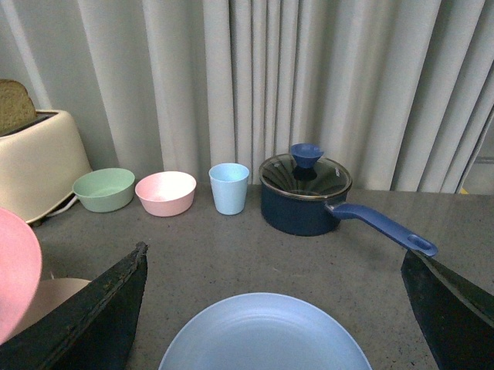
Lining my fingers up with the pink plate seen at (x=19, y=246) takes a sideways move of twenty-five centimetres to the left.
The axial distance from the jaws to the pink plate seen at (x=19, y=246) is eighteen centimetres.
